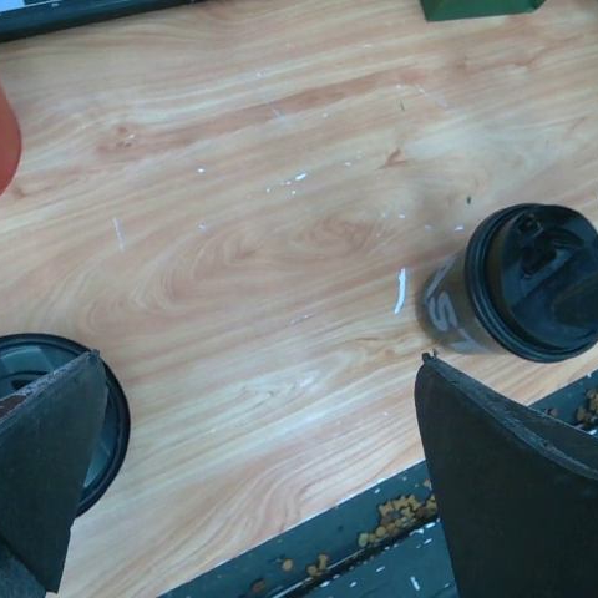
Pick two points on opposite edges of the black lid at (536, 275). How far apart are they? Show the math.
Actual size ≈ 8.2 cm
Endpoints: (526, 358), (545, 206)
Size in the image = √((545 - 526)² + (358 - 206)²) = 153 px
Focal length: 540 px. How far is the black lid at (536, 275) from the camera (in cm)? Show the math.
Depth = focal length · actual size / size in the image = 540 · 8.2 / 153 = 28.9 cm
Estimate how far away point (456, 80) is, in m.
0.428
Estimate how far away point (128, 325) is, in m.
0.334
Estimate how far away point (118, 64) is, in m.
0.368
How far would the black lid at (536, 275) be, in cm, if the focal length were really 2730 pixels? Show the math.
Depth = focal length · actual size / size in the image = 2730 · 8.2 / 153 = 146.3 cm
